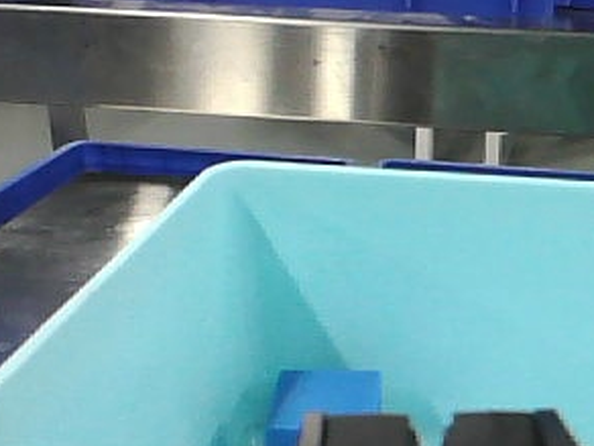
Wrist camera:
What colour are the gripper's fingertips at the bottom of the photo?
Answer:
The gripper's fingertips are dark grey or black.
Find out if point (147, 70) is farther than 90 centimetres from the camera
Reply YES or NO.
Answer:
NO.
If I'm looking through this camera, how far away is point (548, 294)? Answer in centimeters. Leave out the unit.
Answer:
33.8
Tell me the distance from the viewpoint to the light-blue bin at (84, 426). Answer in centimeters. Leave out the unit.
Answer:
26.8
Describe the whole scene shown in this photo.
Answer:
The camera looks into an open, smooth-sided plastic container with a block-like object inside, and two dark gripper fingertips show at the bottom edge. Behind the container are a tray with a raised rim and a shiny metal beam running across the view.
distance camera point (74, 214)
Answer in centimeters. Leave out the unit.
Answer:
58.4
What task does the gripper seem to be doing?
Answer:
Picking or placing an object in a bin
